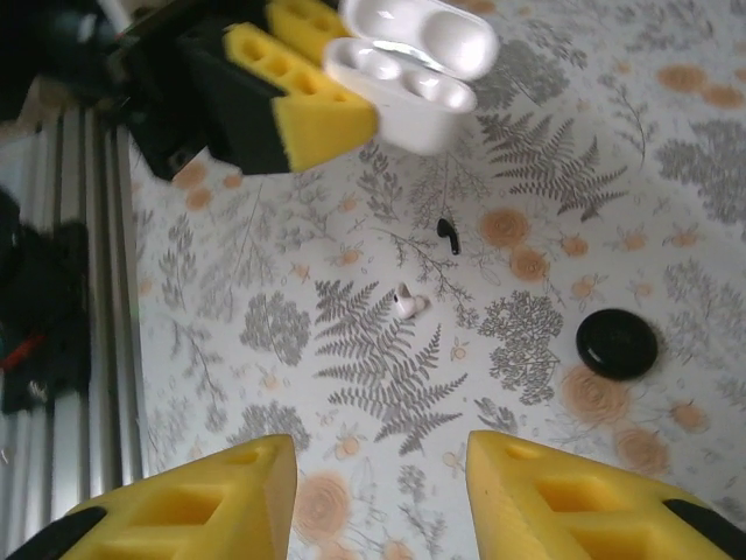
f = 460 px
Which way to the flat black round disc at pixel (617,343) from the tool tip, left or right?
Right.
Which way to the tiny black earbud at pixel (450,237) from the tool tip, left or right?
Right.
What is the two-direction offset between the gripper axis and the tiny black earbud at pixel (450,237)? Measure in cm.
6.2 cm right; 5.6 cm down.
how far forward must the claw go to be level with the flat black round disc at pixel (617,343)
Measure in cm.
Approximately 17.7 cm.
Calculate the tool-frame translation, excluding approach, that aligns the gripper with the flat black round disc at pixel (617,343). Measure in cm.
15.6 cm right; 8.9 cm down.
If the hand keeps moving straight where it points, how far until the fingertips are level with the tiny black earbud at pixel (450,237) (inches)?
Approximately 11.3 in.
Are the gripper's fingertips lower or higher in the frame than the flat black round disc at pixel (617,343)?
Lower.
